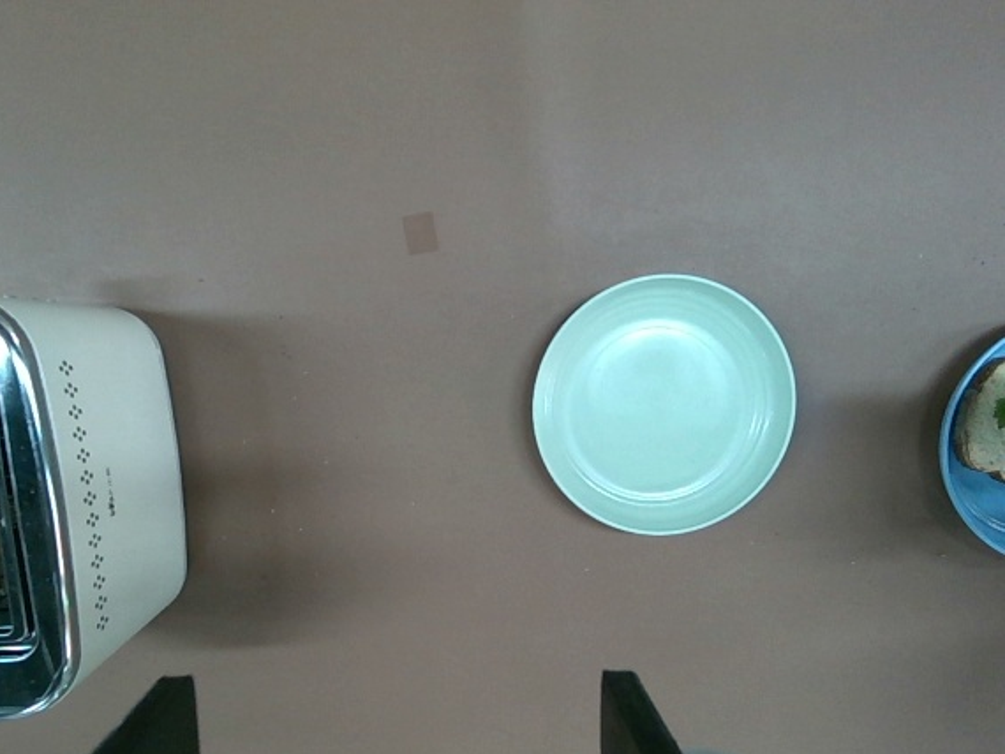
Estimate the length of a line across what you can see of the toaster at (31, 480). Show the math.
True span ≈ 23.8 cm
Edges: (31, 302), (31, 712)
Span in the image = 712 - 302 = 410 px
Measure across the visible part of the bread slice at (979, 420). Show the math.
True span ≈ 7.6 cm
Edges: (979, 372), (979, 471)
Span in the image = 471 - 372 = 99 px
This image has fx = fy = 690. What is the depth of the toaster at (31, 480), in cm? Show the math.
Depth = focal length × true span / span in the image = 690 × 23.8 / 410 = 40.1 cm
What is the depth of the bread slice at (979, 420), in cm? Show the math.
Depth = focal length × true span / span in the image = 690 × 7.6 / 99 = 53.0 cm
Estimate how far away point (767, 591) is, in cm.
55.8
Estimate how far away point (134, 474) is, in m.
0.47
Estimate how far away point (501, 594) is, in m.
0.56
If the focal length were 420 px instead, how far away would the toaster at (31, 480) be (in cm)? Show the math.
Depth = focal length × true span / span in the image = 420 × 23.8 / 410 = 24.4 cm
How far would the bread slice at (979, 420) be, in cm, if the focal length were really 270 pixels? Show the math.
Depth = focal length × true span / span in the image = 270 × 7.6 / 99 = 20.7 cm
